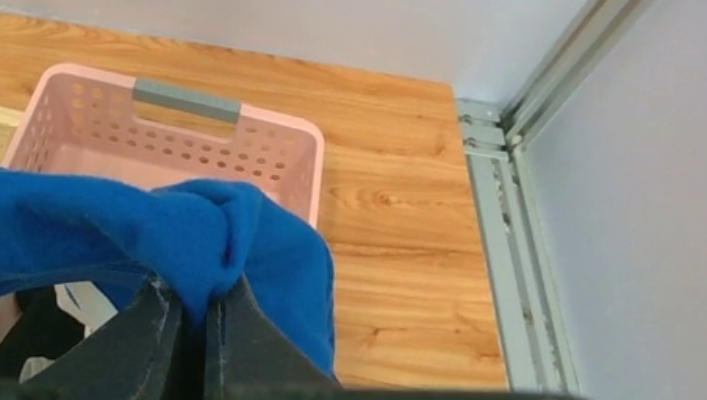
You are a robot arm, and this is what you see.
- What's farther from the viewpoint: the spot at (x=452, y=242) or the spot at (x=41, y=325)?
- The spot at (x=452, y=242).
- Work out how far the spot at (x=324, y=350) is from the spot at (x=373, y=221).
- 42.8 cm.
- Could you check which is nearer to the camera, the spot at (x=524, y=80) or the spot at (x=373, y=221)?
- The spot at (x=373, y=221).
